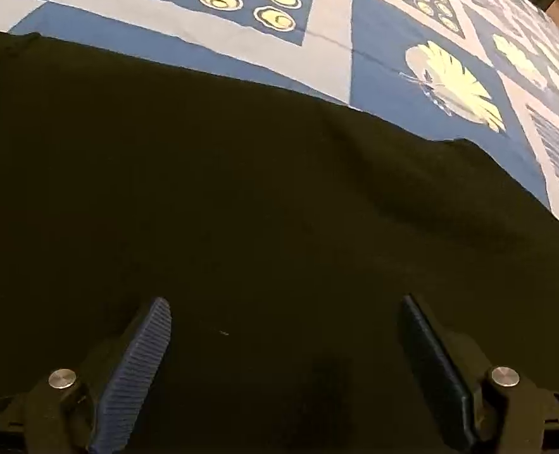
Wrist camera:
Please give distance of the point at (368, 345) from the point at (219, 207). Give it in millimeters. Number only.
81

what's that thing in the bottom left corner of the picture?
a gripper finger

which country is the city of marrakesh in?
morocco

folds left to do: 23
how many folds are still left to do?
23 folds

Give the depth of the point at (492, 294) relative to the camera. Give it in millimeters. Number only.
186

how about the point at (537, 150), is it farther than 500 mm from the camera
No

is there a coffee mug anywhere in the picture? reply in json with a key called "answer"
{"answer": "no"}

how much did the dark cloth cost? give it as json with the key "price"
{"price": "can't tell from the photo"}

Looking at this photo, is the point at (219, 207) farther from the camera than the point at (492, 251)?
No

